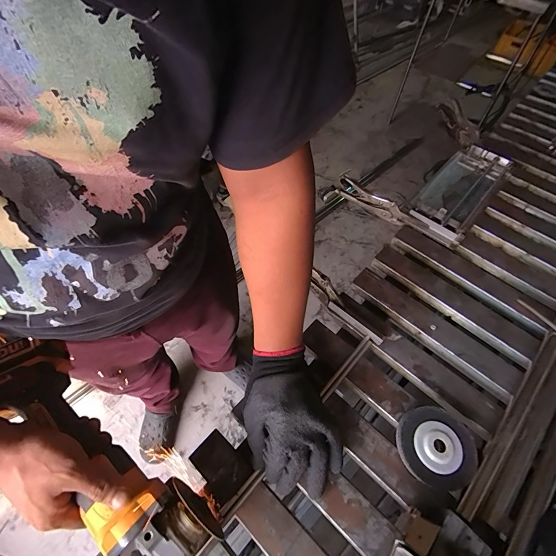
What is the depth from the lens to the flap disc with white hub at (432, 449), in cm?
41.0
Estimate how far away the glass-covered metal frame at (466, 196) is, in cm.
70.2
